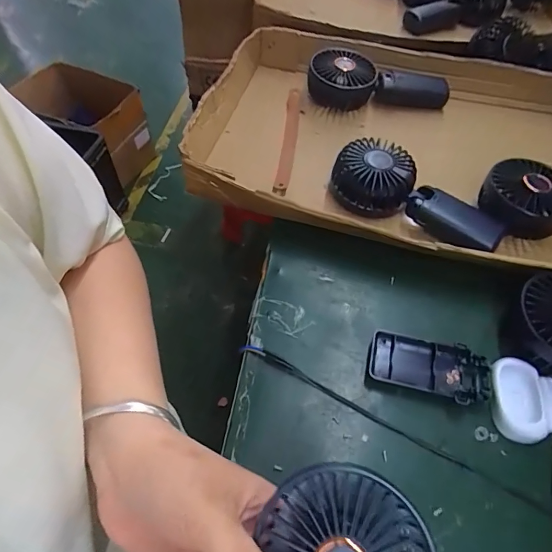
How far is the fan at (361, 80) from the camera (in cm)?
53.0
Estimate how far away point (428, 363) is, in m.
0.326
